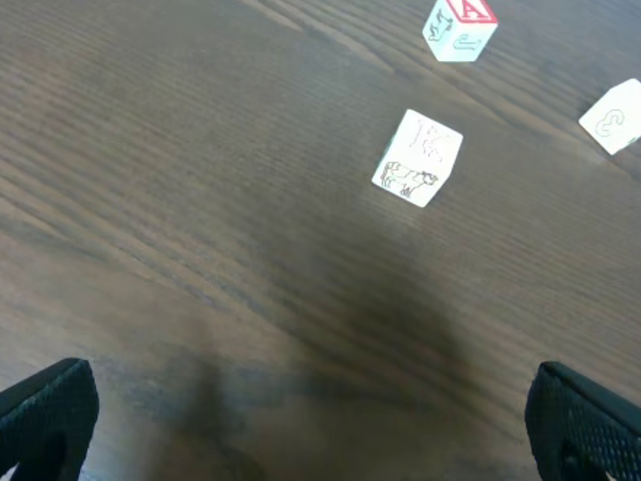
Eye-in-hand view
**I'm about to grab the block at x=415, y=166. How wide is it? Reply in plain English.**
Maybe 1.2 in.

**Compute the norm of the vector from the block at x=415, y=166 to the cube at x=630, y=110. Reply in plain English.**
I'd say 6.3 in.

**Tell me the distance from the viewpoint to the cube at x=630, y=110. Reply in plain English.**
11.0 in, roughly.

